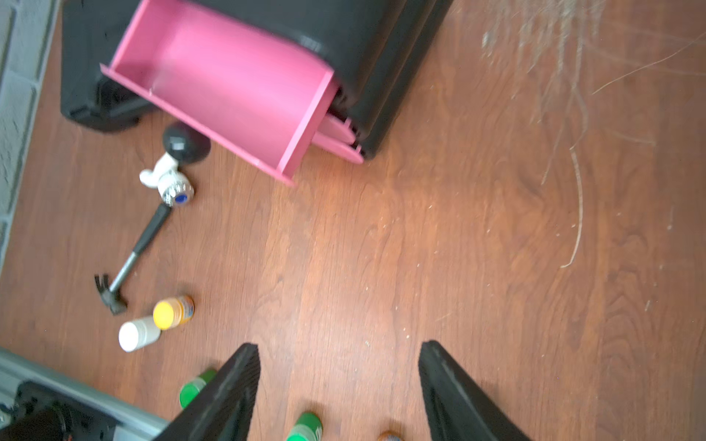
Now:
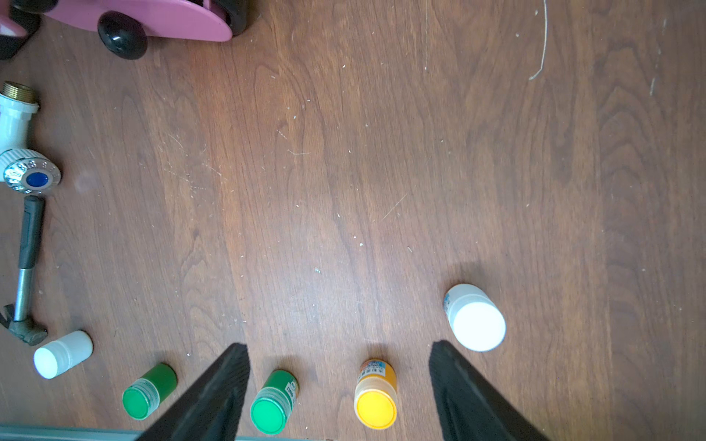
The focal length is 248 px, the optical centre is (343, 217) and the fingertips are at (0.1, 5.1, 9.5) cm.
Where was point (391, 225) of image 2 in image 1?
[435, 330]
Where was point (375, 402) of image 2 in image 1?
out of view
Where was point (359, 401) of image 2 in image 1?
out of view
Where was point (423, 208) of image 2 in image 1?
[462, 327]
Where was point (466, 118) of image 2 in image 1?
[510, 276]
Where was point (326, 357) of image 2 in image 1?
[353, 416]
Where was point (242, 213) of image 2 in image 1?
[322, 277]
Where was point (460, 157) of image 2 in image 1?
[499, 301]
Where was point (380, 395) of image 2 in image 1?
out of view
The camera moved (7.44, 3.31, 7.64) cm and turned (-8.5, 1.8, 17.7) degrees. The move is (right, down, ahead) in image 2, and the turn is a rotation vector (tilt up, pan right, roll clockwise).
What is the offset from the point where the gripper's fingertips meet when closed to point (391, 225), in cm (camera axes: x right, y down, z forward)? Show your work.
Same point in image 1: (435, 330)
Lens distortion: small
Without the rotation = (435, 330) rotated by (8.5, -1.8, -17.7) degrees = (445, 258)
Disparity in x = 445 - 391 = 54 px
Pixels from centre = 445 - 343 = 102 px
Depth = (focal length * move right - pixels from centre * move ahead) / disparity = (248 * 7.44 - 102 * 7.64) / 54 = (1845.12 - 779.28) / 54 = 1065.84 / 54 = 19.7 cm
Right of the camera = (x - centre x) * depth / focal length = (391 - 343) * 19.7 / 248 = 3.8 cm
Down from the camera = (y - centre y) * depth / focal length = (225 - 217) * 19.7 / 248 = 0.6 cm
Offset = (right, down, depth) - fingertips = (3.8, 0.6, 19.7) - (0.1, 5.1, 9.5) = (3.7, -4.5, 10.2) cm
Would the fingertips close on that exact spot? no
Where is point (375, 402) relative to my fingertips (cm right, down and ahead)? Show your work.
Same point in image 1: out of view, so can't triangulate
Depth ~ 18.9 cm
Right of the camera ~ 2.5 cm
Down from the camera ~ 13.2 cm
Offset = (right, down, depth) - fingertips = (2.5, 13.2, 18.9) - (0.1, 5.1, 9.5) = (2.4, 8.1, 9.4) cm
Would the fingertips close on that exact spot? no
